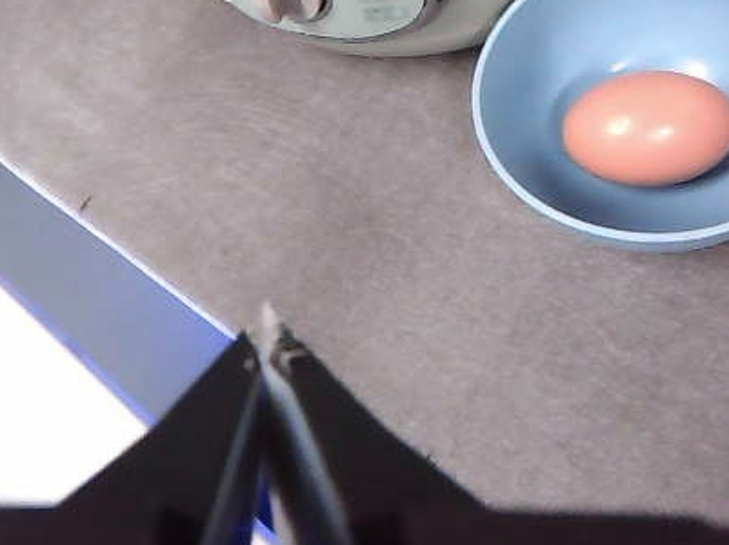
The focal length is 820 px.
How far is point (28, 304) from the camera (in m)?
0.422
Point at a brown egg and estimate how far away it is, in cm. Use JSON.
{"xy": [651, 129], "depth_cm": 29.4}
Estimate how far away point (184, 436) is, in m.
0.093
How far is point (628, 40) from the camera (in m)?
0.327
